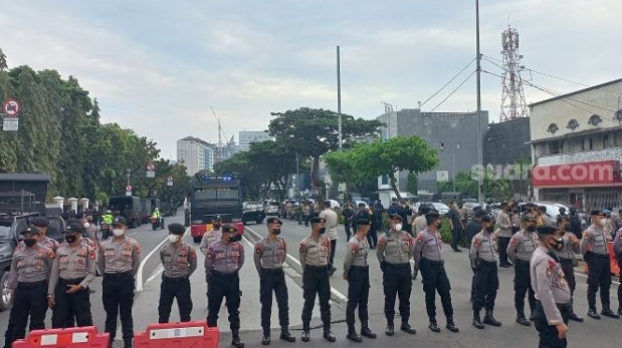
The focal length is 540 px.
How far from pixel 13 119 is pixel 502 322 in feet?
73.9

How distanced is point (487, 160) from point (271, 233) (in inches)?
2246

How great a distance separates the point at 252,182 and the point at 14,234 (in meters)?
65.6

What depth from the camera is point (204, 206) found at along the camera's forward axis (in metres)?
24.1

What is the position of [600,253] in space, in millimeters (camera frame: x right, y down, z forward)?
(4894, 1343, 9210)

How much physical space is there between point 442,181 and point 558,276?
54154 mm

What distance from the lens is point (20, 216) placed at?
11288 millimetres

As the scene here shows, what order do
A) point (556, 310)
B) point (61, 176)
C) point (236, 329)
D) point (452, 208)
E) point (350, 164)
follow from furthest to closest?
point (61, 176), point (350, 164), point (452, 208), point (236, 329), point (556, 310)

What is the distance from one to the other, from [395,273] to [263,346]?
7.19 feet

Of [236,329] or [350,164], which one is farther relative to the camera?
[350,164]

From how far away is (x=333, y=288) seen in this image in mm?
11556

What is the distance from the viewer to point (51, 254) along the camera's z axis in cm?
724

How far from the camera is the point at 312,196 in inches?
2488

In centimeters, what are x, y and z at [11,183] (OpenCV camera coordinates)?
(-1125, 34, 2021)

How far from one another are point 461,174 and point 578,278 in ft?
155

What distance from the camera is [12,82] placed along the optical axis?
36.3m

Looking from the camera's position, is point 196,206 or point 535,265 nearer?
point 535,265

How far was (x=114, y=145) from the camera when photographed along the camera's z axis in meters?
52.6

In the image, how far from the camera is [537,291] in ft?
17.8

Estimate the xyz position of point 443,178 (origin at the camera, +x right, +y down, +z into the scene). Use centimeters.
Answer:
(1289, 39, 5274)

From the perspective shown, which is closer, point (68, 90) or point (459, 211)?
point (459, 211)

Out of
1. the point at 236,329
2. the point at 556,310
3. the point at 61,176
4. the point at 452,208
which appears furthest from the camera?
the point at 61,176

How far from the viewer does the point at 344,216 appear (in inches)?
769
